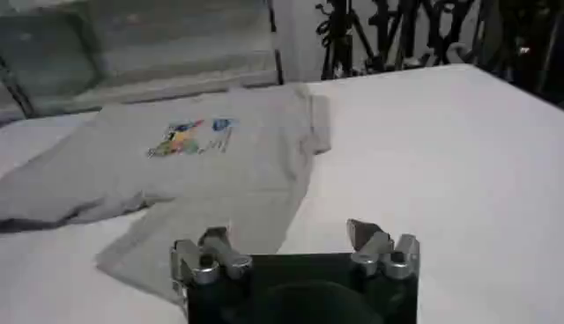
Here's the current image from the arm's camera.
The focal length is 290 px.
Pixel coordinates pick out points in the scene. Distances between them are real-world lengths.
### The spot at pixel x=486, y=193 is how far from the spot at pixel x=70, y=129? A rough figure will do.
83 centimetres.

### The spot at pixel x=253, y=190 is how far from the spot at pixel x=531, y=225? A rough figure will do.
29 centimetres.

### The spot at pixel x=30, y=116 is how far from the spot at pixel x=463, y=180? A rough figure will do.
142 centimetres.

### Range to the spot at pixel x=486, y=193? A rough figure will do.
31 centimetres.

